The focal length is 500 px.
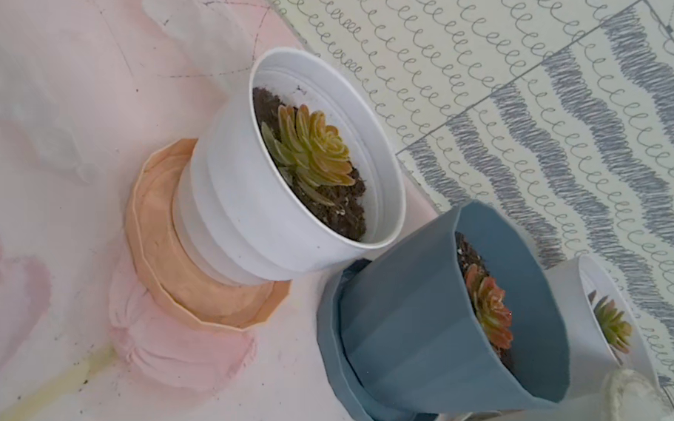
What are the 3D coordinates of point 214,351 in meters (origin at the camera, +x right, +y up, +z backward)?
(-0.083, -0.087, -0.326)

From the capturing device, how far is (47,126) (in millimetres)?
293

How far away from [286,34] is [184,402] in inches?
15.01

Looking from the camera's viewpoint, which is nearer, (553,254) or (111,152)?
(111,152)

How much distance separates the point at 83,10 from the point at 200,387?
0.893 feet

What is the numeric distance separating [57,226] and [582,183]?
533mm

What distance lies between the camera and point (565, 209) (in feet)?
2.021

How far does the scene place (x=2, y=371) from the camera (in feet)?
0.749

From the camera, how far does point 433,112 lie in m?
0.598

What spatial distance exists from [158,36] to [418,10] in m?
0.282

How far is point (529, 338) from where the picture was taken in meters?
0.424

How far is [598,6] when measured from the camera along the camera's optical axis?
0.496 m

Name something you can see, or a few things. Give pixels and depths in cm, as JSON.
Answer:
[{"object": "orange saucer", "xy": [156, 231], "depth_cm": 32.1}]

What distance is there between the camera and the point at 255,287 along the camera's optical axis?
14.53 inches

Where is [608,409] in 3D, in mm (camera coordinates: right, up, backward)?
(174, -123, -377)

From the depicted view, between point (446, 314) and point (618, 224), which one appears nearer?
point (446, 314)

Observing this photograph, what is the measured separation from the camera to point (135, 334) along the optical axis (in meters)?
0.289

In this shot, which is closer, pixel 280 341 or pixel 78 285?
pixel 78 285
